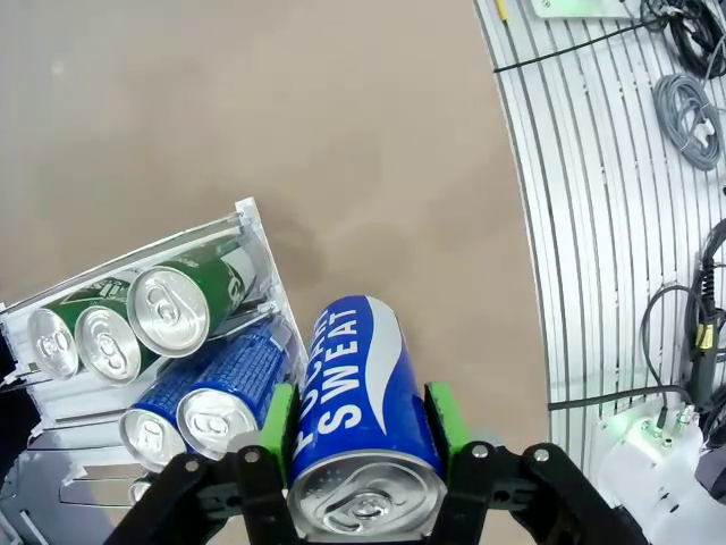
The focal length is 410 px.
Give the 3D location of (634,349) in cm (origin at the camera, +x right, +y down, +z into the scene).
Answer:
(40.0, 11.0, 50.7)

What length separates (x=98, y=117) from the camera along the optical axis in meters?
0.31

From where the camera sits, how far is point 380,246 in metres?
0.34

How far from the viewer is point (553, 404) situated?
0.48 meters

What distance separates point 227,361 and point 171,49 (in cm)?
27.8

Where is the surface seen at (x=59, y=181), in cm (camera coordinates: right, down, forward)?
(-31.0, -9.5, 32.3)

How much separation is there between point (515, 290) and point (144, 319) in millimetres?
297

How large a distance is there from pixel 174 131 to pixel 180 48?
0.08m

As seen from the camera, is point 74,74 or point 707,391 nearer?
point 74,74

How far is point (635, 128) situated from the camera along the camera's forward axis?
438 millimetres

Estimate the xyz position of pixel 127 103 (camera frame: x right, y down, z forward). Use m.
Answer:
(-0.220, -0.158, 0.309)

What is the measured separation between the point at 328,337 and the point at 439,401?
60 mm

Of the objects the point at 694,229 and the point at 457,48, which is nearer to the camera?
the point at 457,48

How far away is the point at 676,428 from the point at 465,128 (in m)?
0.56

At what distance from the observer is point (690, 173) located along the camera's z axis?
45.1 centimetres

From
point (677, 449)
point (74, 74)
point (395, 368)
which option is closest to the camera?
point (395, 368)

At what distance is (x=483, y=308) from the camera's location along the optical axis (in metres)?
0.35

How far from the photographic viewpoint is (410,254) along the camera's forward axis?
343mm

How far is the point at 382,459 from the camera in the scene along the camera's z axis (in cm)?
10.2

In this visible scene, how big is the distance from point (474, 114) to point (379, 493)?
0.993 feet

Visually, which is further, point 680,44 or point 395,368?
point 680,44

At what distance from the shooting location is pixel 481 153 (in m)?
0.33

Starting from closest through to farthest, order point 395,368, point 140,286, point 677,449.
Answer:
point 395,368 < point 140,286 < point 677,449
